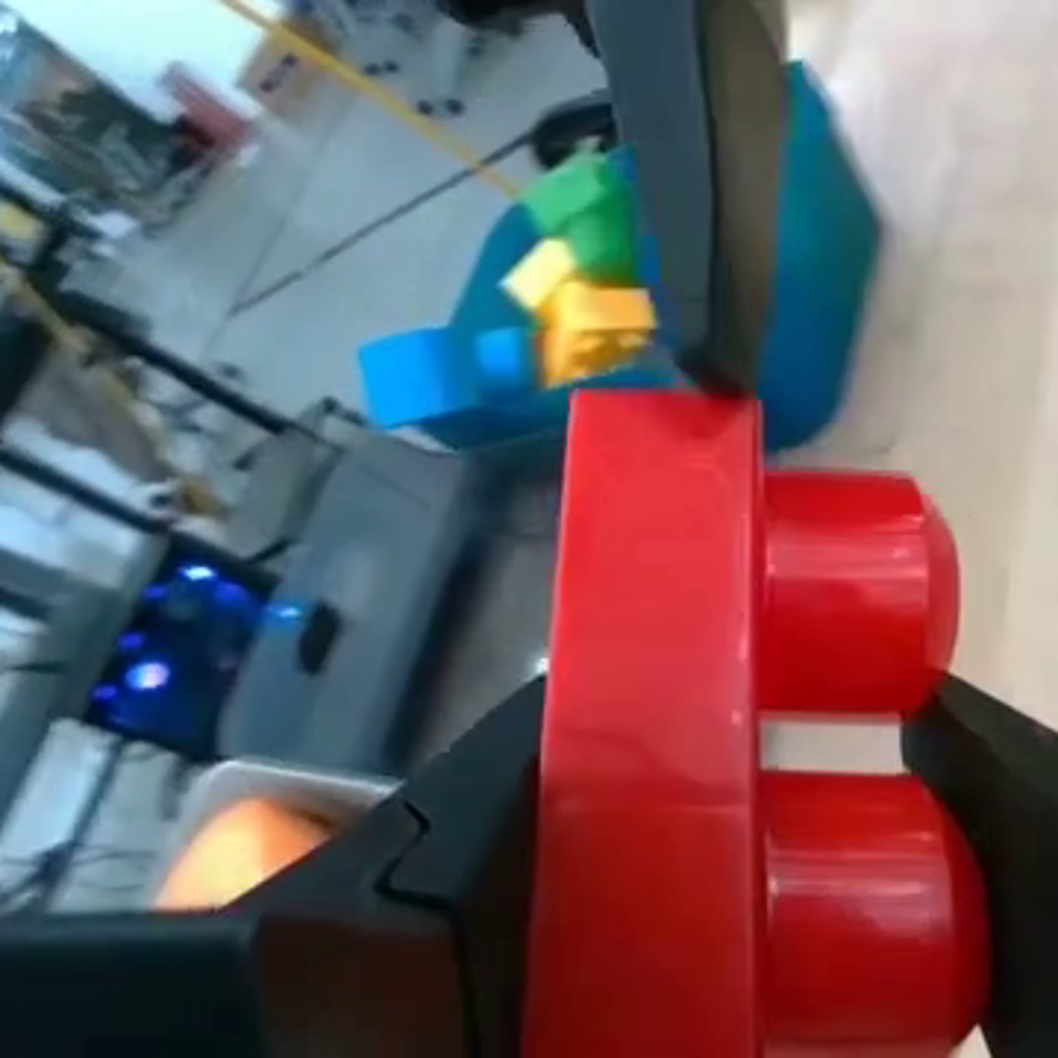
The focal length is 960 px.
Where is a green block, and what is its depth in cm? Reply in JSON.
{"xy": [574, 189], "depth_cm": 37.2}
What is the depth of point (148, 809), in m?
2.429
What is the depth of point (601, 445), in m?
0.091
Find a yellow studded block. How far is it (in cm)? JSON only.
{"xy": [542, 274], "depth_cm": 38.4}
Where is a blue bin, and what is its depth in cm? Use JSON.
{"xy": [830, 221], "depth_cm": 32.7}
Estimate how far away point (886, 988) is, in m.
0.078
